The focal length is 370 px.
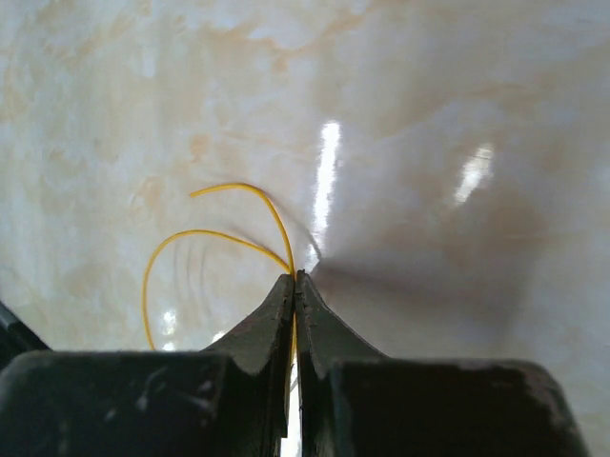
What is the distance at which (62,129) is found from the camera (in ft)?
0.837

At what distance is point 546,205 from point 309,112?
0.086 m

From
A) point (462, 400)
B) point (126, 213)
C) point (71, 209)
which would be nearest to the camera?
point (462, 400)

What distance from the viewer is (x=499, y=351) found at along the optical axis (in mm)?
118

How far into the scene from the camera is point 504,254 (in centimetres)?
11.3

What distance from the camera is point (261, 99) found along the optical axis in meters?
0.155

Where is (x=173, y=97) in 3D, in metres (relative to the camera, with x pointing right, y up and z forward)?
(-0.065, 0.067, 0.185)

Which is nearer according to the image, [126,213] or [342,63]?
[342,63]

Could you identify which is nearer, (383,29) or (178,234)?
(383,29)

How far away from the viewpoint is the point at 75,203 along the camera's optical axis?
0.262m

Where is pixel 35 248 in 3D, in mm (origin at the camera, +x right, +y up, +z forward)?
(-231, -14, 317)

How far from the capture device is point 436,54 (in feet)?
0.375

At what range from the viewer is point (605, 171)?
0.096 meters

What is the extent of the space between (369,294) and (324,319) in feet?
0.159

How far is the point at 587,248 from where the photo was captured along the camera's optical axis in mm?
101

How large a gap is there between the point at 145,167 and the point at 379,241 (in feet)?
0.469

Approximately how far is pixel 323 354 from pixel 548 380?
0.046 m

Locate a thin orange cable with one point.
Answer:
(204, 231)
